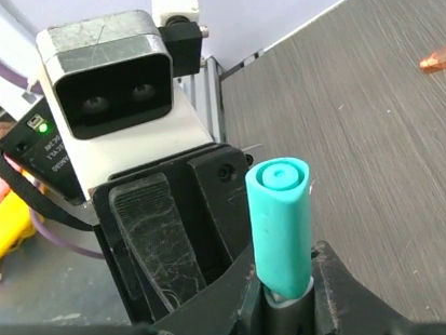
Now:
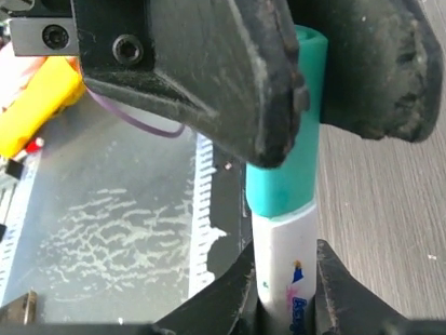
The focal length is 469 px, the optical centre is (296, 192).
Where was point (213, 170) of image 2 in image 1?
hidden
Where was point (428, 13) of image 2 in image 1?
[345, 119]
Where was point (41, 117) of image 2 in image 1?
out of view
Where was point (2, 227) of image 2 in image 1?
out of view
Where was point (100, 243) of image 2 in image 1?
out of view
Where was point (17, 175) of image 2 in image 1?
out of view
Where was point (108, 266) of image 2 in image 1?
out of view
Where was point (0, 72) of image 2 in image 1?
out of view
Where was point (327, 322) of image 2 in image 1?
on the gripper
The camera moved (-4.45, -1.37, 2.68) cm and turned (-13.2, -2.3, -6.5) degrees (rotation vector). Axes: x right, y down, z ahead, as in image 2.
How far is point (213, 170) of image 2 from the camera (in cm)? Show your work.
Same point in image 1: hidden, so can't triangulate
Depth: about 54.8 cm
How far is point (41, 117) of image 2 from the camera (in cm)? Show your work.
Same point in image 1: out of view, so can't triangulate
Depth: about 75.8 cm
